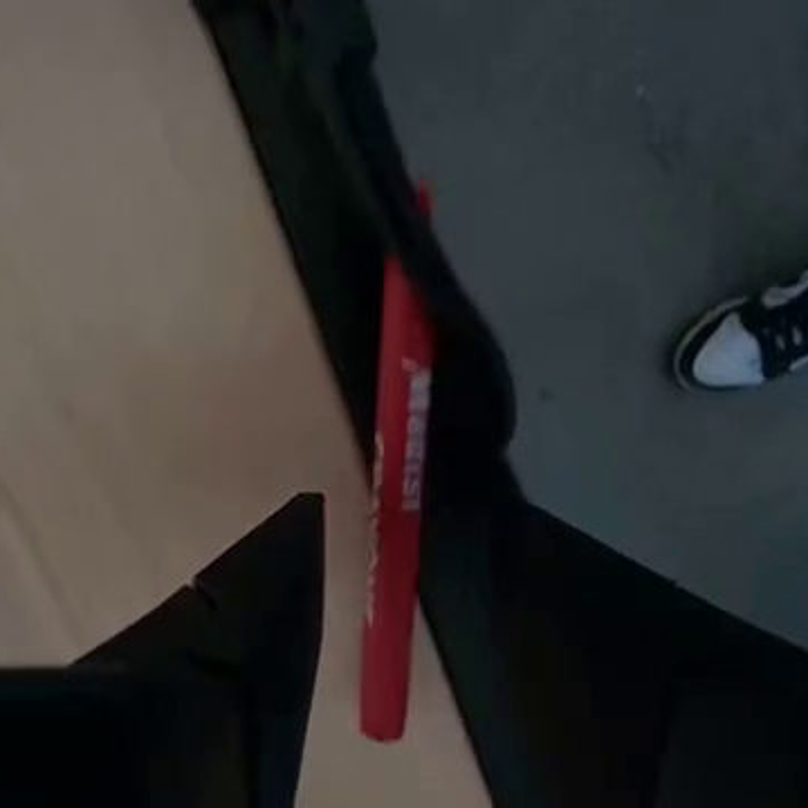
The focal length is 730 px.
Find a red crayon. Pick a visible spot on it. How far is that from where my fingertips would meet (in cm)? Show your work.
Where the fingertips would meet: pixel (419, 537), depth ≈ 11.0 cm
Red crayon: pixel (396, 405), depth ≈ 11.6 cm
Ahead = object depth - fingertip depth = 11.6 - 11.0 = 0.6 cm
Right of the fingertips ≈ -0.3 cm
Down from the fingertips ≈ -2.0 cm
Total distance = √(ahead² + right² + down²) = √(0.6² + (-0.3)² + (-2.0)²) = 2.1 cm
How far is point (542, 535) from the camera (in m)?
0.090
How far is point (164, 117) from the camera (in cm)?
11.5
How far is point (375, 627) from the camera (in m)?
0.123
